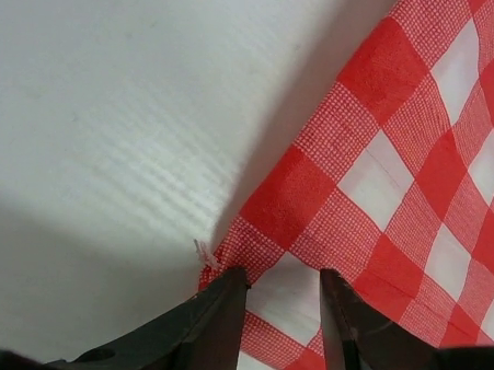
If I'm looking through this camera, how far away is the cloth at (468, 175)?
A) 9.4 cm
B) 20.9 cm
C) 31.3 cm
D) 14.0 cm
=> B
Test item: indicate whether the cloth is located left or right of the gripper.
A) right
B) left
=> A
